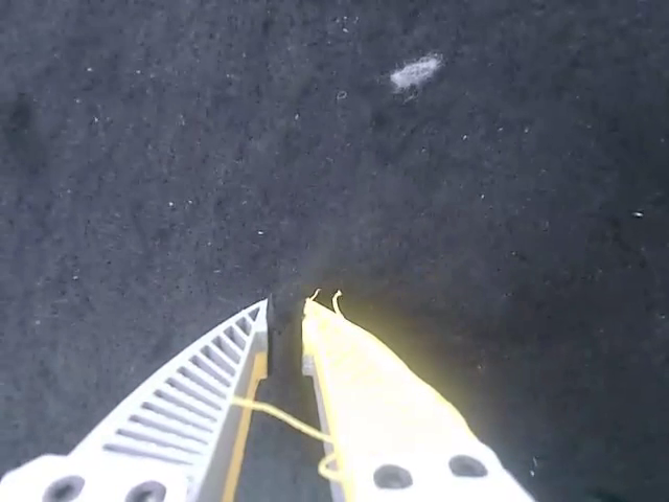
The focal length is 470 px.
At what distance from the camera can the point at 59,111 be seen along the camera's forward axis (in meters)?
0.142

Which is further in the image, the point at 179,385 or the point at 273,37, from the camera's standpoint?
the point at 273,37

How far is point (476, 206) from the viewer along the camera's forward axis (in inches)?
5.20

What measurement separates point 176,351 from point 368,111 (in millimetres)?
88

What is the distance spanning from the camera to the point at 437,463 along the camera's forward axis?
7.4 centimetres

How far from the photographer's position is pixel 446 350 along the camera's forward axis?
131 mm

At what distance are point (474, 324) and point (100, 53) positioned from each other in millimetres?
133

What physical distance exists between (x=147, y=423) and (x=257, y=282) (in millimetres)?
56

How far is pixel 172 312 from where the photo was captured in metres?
0.137

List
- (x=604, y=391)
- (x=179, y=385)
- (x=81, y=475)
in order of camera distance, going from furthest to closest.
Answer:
(x=604, y=391)
(x=179, y=385)
(x=81, y=475)

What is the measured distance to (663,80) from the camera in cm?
13.0

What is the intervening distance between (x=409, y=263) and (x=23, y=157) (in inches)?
4.63

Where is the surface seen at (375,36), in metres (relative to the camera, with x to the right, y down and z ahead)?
(0.016, -0.060, 0.136)

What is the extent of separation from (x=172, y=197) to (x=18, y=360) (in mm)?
66

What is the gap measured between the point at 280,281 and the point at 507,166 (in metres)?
0.071

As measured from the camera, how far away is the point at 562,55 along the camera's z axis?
0.133 metres

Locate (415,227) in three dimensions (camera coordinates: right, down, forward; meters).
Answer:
(0.026, -0.005, 0.133)

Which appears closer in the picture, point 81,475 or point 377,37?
point 81,475

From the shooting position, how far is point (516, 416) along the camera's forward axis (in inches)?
5.09

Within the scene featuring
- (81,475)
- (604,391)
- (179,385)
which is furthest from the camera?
(604,391)

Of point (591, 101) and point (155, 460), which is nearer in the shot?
point (155, 460)

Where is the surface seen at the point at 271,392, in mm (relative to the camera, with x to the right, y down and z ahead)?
(-14, 41, 134)

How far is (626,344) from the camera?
12.8 cm
